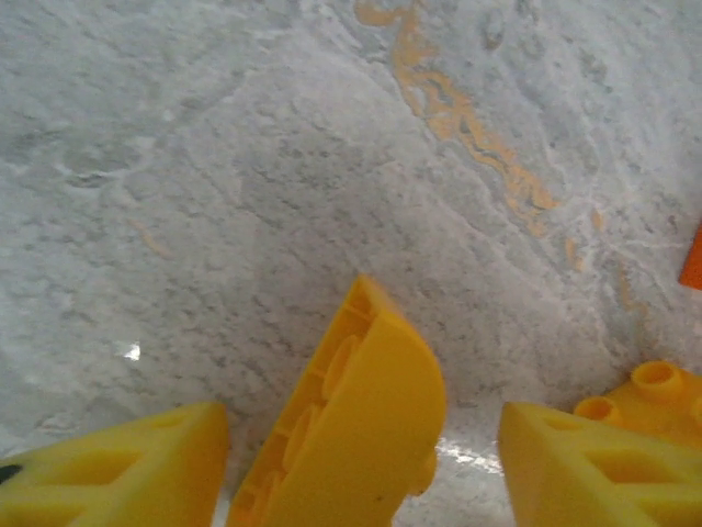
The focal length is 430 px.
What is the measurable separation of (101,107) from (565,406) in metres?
0.123

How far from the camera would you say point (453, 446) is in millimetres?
104

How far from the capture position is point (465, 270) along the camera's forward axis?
0.317 ft

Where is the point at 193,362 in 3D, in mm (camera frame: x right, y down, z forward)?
(-36, 22, 94)

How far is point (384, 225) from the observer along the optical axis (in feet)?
0.305

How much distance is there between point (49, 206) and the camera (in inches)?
3.36

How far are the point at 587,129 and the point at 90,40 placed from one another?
0.103 m

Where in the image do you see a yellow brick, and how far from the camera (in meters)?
[362,406], 0.070 meters

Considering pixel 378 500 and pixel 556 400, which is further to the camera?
pixel 556 400

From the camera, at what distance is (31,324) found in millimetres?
89

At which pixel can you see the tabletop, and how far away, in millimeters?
(274, 165), 89 millimeters

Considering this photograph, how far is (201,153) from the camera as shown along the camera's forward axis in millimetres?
87

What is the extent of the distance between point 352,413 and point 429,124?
6.0cm

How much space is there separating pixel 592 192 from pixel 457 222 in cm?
3.2

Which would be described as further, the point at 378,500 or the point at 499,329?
the point at 499,329

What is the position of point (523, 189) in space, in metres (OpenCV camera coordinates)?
(0.037, -0.017, 0.095)

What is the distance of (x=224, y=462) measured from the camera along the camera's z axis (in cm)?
9.2

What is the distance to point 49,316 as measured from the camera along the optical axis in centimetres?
8.9
